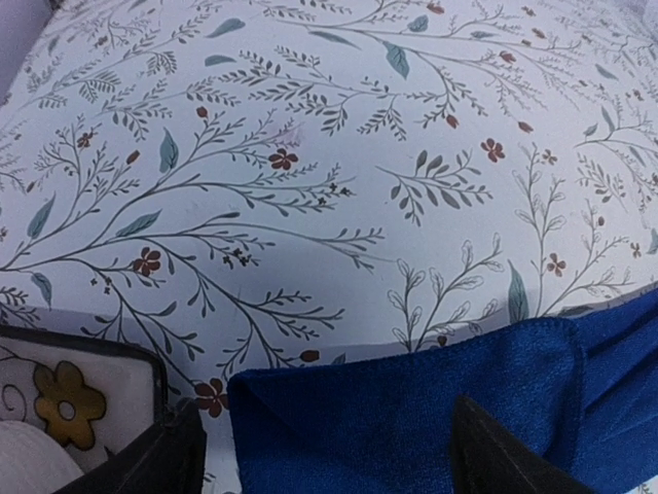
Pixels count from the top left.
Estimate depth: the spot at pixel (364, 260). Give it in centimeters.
16.9 cm.
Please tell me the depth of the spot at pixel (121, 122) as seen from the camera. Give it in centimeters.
19.4 cm.
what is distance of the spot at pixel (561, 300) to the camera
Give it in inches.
6.5 in.
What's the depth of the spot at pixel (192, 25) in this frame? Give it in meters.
0.228 m.
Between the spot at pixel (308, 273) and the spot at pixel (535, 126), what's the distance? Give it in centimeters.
18.5 cm.
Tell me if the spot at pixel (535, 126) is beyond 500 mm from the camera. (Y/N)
N.
